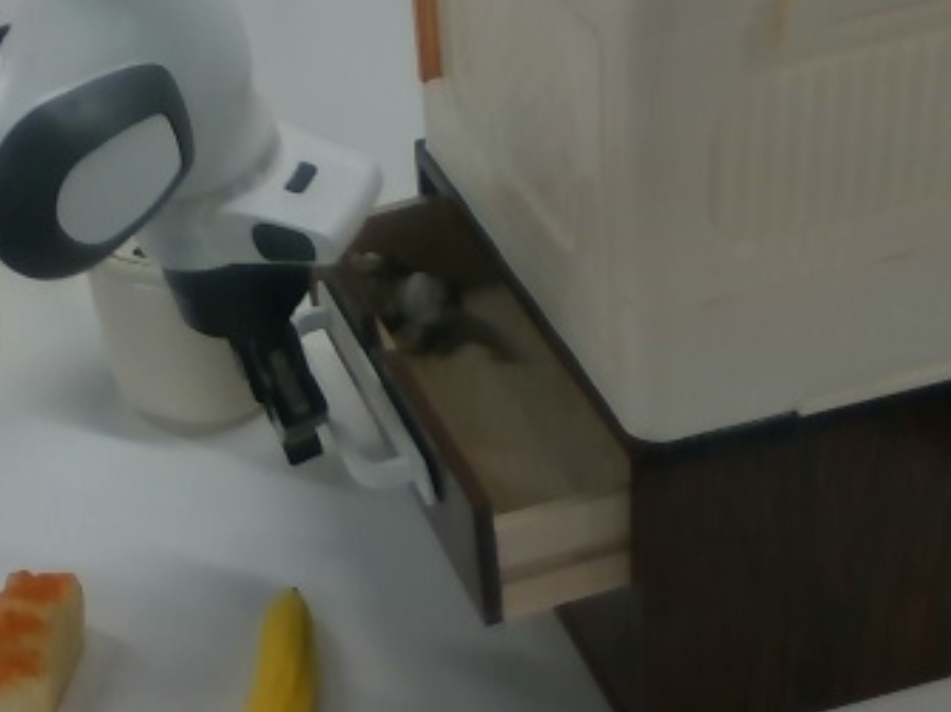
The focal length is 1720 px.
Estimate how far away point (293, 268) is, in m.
0.890
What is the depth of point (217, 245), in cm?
84.3
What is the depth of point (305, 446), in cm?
98.5
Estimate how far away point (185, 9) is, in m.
0.772
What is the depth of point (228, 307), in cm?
88.3
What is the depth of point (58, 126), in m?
0.740
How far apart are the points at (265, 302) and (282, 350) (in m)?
0.036
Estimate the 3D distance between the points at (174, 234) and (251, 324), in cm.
7.4
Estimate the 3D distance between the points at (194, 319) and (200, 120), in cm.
13.5
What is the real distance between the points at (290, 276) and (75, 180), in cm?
17.9
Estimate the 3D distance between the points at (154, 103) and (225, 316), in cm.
16.0
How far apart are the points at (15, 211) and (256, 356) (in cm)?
20.6
